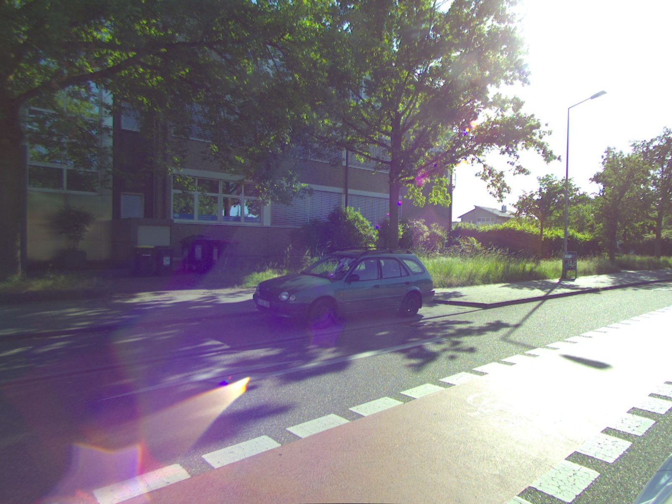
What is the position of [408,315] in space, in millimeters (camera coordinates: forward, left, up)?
(9184, -1620, -1356)

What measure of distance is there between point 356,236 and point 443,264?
12.7 feet

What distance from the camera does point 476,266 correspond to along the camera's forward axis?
56.2 feet

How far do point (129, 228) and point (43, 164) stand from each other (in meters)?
4.71

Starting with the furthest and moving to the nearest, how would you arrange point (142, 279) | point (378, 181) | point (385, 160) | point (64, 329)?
point (378, 181) > point (385, 160) > point (142, 279) > point (64, 329)

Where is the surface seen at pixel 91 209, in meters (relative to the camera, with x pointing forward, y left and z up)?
(16.95, 9.73, 1.62)

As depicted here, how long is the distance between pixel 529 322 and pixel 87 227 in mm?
16328

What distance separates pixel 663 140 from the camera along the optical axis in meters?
37.4

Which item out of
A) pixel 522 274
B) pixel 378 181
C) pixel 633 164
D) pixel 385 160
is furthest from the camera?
pixel 633 164

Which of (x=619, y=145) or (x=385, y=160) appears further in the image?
(x=619, y=145)

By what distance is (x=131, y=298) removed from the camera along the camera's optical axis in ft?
31.6

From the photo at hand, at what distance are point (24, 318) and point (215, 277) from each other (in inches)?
242

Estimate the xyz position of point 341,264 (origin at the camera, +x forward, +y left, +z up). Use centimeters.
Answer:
(897, -13, -25)

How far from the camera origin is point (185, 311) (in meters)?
8.52

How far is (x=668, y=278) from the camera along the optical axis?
69.7 feet

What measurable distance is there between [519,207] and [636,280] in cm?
775

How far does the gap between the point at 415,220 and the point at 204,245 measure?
16.9 m

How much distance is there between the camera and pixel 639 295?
13684 millimetres

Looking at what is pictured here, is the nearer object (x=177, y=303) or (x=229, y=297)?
(x=177, y=303)

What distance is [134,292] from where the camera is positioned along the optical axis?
10483 mm

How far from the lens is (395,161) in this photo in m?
16.4

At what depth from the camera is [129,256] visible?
1514cm
